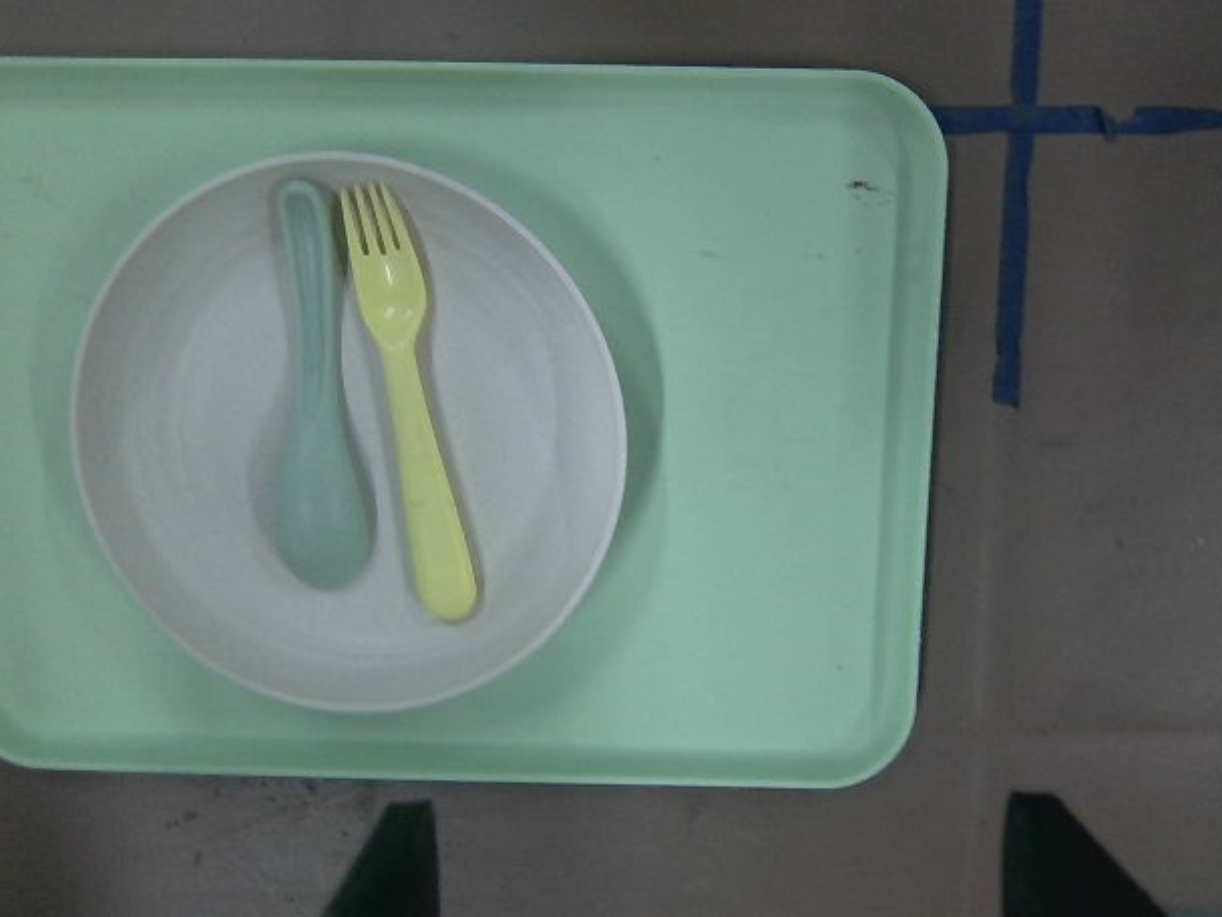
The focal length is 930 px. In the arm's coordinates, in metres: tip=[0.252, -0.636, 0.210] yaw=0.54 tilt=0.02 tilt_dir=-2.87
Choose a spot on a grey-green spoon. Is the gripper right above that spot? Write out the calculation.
Grey-green spoon: pixel (322, 507)
Spot straight below the gripper: (687, 585)
Gap right in the picture ≈ -0.140 m
Gap up in the picture ≈ 0.034 m
Picture right, in the arm's axes = (cos(yaw), sin(yaw)) = (cos(0.54), sin(0.54)) = (0.858, 0.514)
Picture up, in the arm's axes = (-sin(yaw), cos(yaw)) = (-0.514, 0.858)
Move = gap right * picture right + gap up * picture up = -0.140 * (0.858, 0.514) + 0.034 * (-0.514, 0.858) = (-0.138, -0.043) m
Target = tip + move = (0.252, -0.636) + (-0.138, -0.043) = (0.114, -0.679) m
Length of the move = sqrt((-0.138)^2 + (-0.043)^2) = 0.145 m
Lined up (within 0.02 m)? 0.145 >= 0.02, so no
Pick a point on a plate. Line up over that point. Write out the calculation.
Plate: pixel (183, 371)
Spot straight below the gripper: (687, 585)
Gap right in the picture ≈ -0.187 m
Gap up in the picture ≈ 0.087 m
Picture right, in the arm's axes = (cos(yaw), sin(yaw)) = (cos(0.54), sin(0.54)) = (0.858, 0.514)
Picture up, in the arm's axes = (-sin(yaw), cos(yaw)) = (-0.514, 0.858)
Move = gap right * picture right + gap up * picture up = -0.187 * (0.858, 0.514) + 0.087 * (-0.514, 0.858) = (-0.205, -0.021) m
Target = tip + move = (0.252, -0.636) + (-0.205, -0.021) = (0.047, -0.657) m
Length of the move = sqrt((-0.205)^2 + (-0.021)^2) = 0.206 m
Lined up to begin with (within 0.02 m)? 0.206 >= 0.02, so no
